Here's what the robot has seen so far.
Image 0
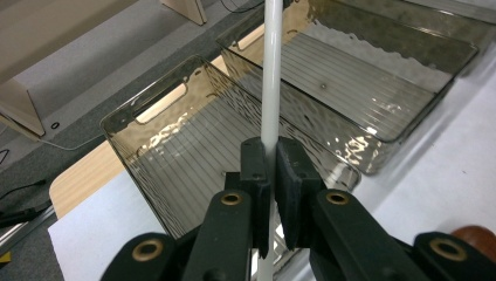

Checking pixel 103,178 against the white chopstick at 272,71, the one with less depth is the white chopstick at 272,71.
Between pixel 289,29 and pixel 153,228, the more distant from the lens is pixel 289,29.
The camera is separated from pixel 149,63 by 161cm.
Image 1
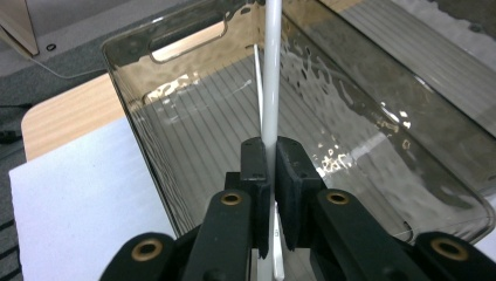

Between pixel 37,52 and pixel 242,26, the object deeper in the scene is pixel 37,52.
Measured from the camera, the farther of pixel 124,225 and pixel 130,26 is pixel 130,26.
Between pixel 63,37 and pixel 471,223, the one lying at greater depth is pixel 63,37.
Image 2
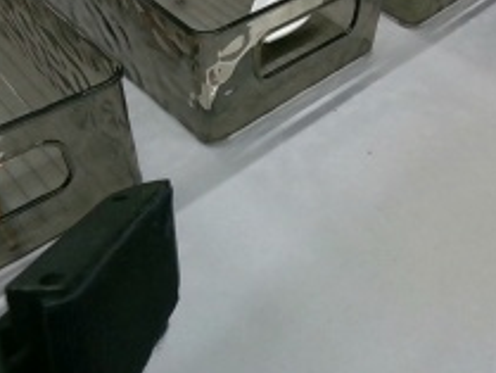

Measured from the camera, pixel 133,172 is 27cm away.
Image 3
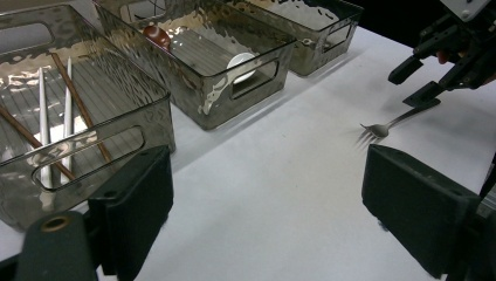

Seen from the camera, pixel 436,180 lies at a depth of 7cm.
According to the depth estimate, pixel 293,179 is 27cm from the camera.
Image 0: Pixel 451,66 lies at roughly 28cm from the camera.
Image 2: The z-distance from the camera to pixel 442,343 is 23cm.
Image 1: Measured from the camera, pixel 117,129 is 27cm away.
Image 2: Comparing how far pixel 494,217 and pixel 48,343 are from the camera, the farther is pixel 494,217.
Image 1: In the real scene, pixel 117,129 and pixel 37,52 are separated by 149cm, point to point.
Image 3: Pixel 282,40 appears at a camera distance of 34cm.
